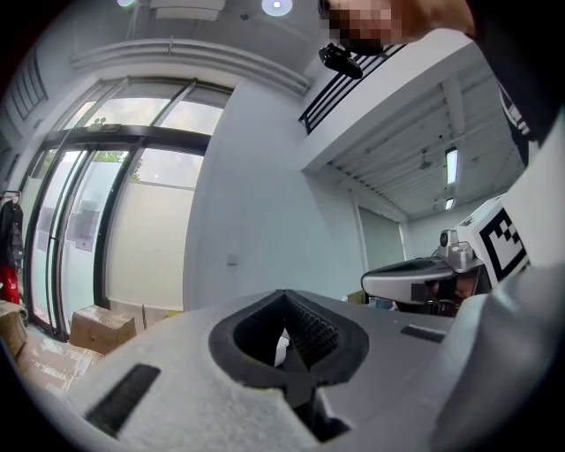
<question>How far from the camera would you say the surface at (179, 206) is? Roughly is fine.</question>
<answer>46 inches.</answer>
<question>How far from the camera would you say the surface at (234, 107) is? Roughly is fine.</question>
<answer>59 inches.</answer>
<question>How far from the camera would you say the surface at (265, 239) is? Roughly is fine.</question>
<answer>48 inches.</answer>
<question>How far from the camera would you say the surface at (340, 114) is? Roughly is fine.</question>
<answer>45 inches.</answer>
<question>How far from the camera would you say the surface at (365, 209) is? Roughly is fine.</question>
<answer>107 inches.</answer>
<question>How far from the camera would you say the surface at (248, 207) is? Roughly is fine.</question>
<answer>48 inches.</answer>
